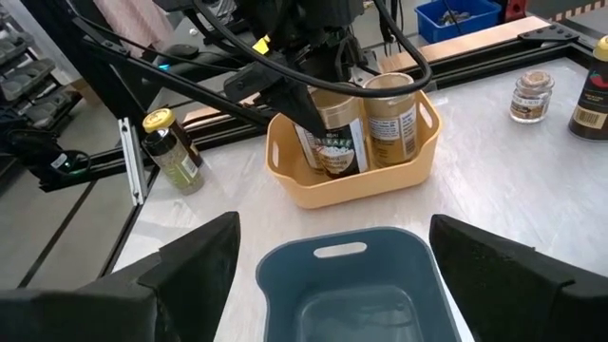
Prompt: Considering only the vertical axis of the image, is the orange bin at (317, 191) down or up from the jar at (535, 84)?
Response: down

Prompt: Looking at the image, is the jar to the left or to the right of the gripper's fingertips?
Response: right

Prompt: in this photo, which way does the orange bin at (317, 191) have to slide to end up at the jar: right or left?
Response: right

